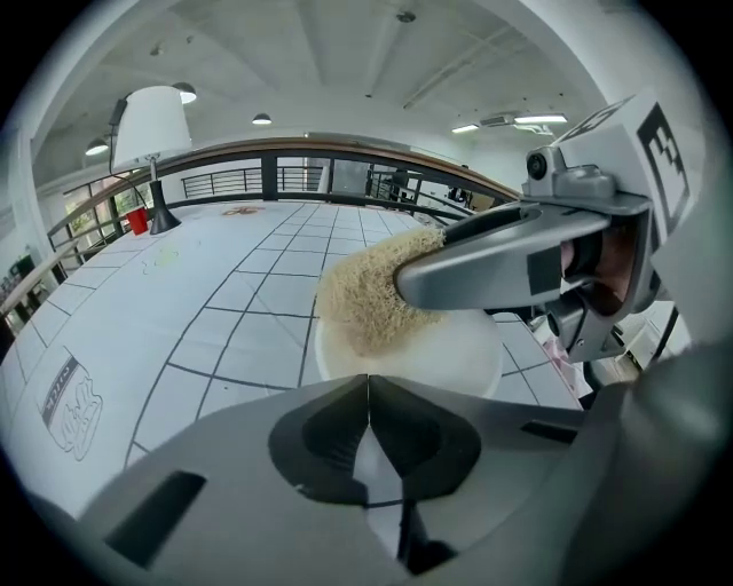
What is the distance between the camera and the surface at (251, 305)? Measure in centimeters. 15.6
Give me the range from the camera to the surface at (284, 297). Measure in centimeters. 17.4
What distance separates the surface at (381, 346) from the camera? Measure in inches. 4.1
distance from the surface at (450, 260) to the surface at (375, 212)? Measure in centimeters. 55.7
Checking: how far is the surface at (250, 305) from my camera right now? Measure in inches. 6.1
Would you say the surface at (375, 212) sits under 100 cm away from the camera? Yes
